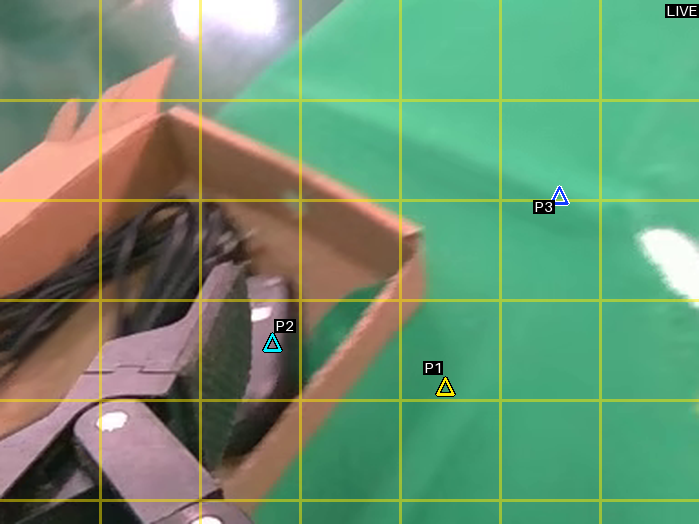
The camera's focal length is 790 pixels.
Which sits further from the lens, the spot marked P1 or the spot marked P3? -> The spot marked P3
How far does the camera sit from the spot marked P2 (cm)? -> 38.5cm
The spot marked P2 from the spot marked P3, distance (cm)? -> 18.7cm
